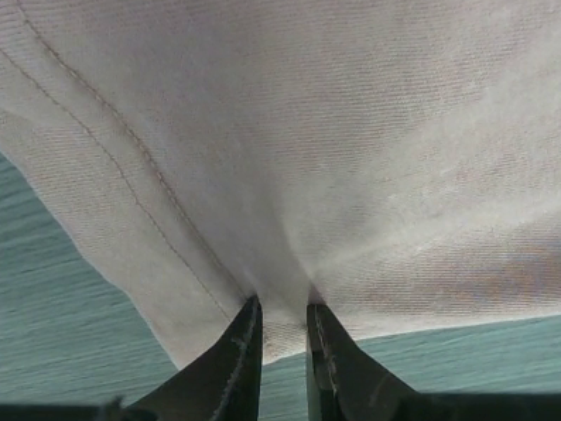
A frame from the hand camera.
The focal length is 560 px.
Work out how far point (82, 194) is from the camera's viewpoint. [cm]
roughly 12.6cm
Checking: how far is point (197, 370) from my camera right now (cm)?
roughly 9.4cm
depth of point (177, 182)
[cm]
roughly 12.8cm
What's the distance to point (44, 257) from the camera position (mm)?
roughly 141mm
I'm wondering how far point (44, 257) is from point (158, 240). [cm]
roughly 3.0cm
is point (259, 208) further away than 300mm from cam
no
